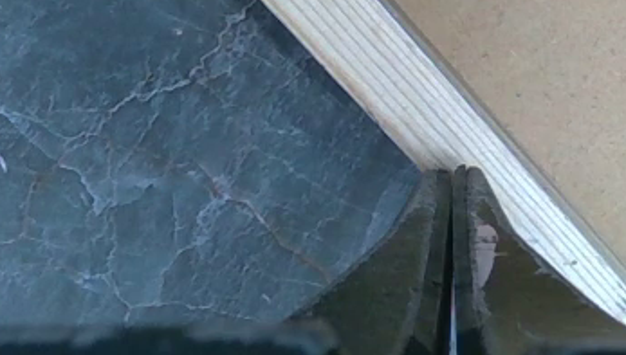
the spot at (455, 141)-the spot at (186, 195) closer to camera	The spot at (455, 141)
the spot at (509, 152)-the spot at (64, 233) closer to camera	The spot at (509, 152)
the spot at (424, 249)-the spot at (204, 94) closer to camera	The spot at (424, 249)
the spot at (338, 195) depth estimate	17 centimetres
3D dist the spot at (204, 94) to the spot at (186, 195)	2 centimetres
